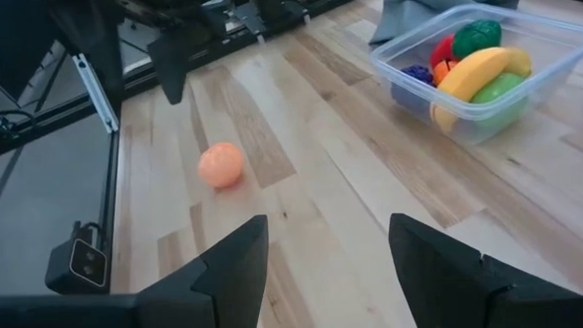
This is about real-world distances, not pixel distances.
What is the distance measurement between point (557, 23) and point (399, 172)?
0.738ft

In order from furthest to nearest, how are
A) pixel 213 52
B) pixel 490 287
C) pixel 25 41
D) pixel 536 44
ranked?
1. pixel 25 41
2. pixel 213 52
3. pixel 536 44
4. pixel 490 287

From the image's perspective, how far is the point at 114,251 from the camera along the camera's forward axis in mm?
372

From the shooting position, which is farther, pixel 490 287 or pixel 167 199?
pixel 167 199

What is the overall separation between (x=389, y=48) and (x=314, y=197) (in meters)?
0.205

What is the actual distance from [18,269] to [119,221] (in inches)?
5.22

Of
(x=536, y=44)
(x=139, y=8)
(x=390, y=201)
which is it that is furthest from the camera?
(x=536, y=44)

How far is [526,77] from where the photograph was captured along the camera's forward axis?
35.8 cm

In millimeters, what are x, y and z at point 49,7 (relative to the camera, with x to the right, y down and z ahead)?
(-168, -109, 229)

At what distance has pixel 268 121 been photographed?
0.470 meters

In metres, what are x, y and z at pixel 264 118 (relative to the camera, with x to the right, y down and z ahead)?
(-0.039, -0.067, 0.480)

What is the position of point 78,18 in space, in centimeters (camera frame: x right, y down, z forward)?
(-15.0, -10.2, 23.1)

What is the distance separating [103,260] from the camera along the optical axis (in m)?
0.344

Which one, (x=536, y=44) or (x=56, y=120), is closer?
(x=536, y=44)

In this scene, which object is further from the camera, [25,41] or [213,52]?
[25,41]

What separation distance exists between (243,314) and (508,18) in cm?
44.2

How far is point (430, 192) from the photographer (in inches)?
12.28

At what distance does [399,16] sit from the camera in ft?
1.640

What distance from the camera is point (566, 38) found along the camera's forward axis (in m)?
0.325

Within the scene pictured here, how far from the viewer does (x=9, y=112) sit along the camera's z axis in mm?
674

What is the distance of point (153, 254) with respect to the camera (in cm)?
35.3

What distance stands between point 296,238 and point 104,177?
333 millimetres

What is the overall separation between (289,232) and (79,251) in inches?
8.19
